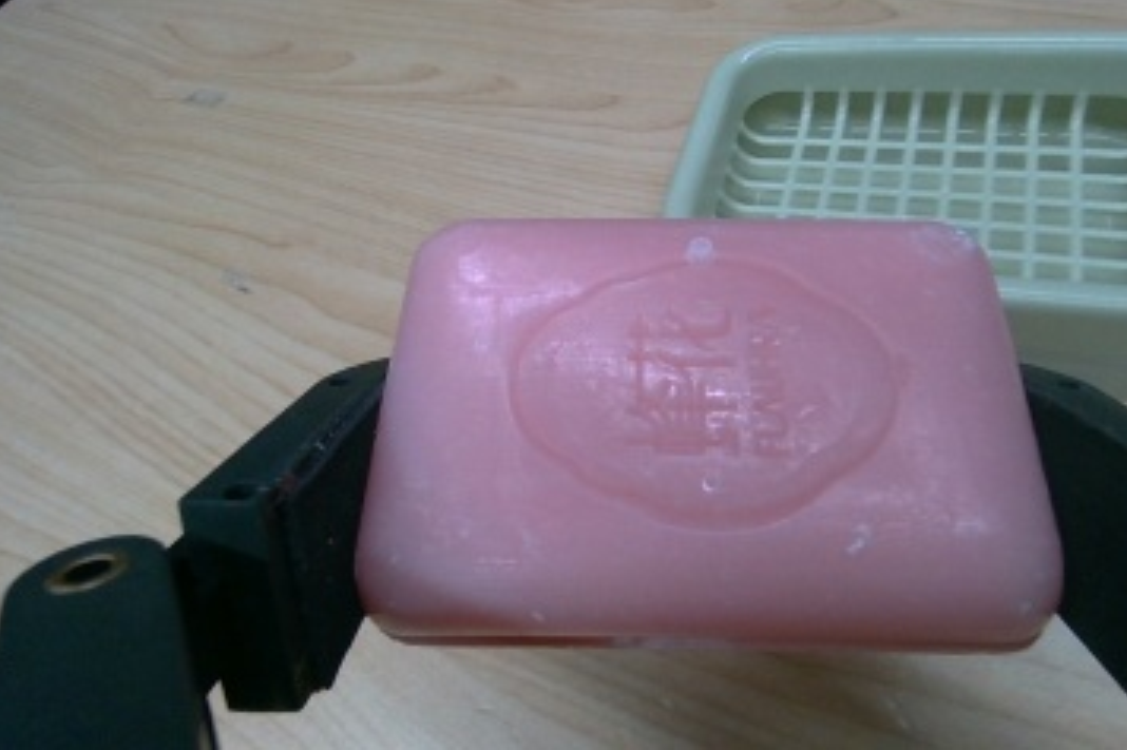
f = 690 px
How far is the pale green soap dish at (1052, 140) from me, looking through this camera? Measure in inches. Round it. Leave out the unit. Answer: 7
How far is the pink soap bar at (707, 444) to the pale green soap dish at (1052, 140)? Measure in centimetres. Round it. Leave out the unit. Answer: 16
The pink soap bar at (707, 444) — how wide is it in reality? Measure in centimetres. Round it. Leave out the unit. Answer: 5
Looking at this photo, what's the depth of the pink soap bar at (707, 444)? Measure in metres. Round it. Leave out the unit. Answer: 0.07
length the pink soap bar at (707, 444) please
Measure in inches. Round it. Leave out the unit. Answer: 3
